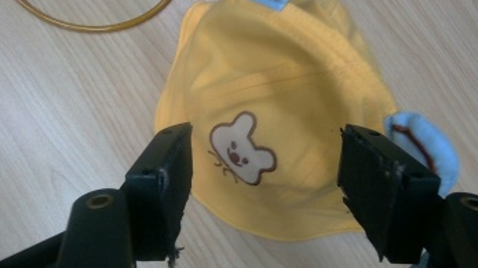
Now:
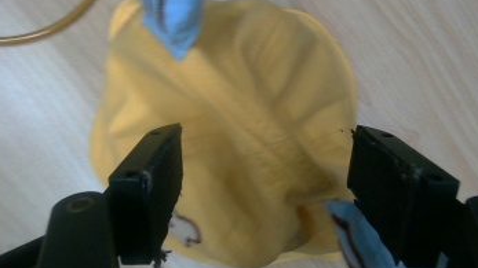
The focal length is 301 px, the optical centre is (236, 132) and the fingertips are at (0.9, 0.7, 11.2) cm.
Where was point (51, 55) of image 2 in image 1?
[128, 44]
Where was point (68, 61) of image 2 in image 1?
[141, 49]
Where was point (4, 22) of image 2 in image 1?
[93, 15]
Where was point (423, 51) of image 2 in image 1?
[429, 63]
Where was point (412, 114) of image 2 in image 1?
[424, 114]
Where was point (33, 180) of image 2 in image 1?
[100, 146]
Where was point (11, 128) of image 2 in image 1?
[87, 100]
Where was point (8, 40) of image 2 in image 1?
[95, 29]
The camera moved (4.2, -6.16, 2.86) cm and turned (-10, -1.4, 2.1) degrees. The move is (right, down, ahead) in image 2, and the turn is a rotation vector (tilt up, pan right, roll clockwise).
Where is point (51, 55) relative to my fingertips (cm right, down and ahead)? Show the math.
Same point in image 1: (128, 44)
Lens distortion: small
Corrected for the turn = (128, 44) rotated by (10, 1.4, -2.1) degrees = (125, -11)
Parallax in x = 125 - 51 = 74 px
Pixels from centre = 125 - 236 = -111 px
Depth = (focal length * move right - pixels from centre * move ahead) / parallax = (301 * 4.2 - (-111) * 2.86) / 74 = (1264.2 - (-317.46)) / 74 = 1581.66 / 74 = 21.4 cm
Right of the camera ≈ -13.3 cm
Down from the camera ≈ -5.6 cm
Offset = (right, down, depth) - fingertips = (-13.3, -5.6, 21.4) - (0.9, 0.7, 11.2) = (-14.2, -6.3, 10.2) cm
Between the fingers? no
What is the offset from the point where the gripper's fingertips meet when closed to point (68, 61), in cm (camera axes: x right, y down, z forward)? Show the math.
Same point in image 1: (141, 49)
Lens distortion: small
Corrected for the turn = (141, 49) rotated by (10, 1.4, -2.1) degrees = (139, -6)
Parallax in x = 139 - 68 = 71 px
Pixels from centre = 139 - 236 = -97 px
Depth = (focal length * move right - pixels from centre * move ahead) / parallax = (301 * 4.2 - (-97) * 2.86) / 71 = (1264.2 - (-277.42)) / 71 = 1541.62 / 71 = 21.7 cm
Right of the camera ≈ -12.3 cm
Down from the camera ≈ -5.2 cm
Offset = (right, down, depth) - fingertips = (-12.3, -5.2, 21.7) - (0.9, 0.7, 11.2) = (-13.2, -5.9, 10.5) cm
Between the fingers? no
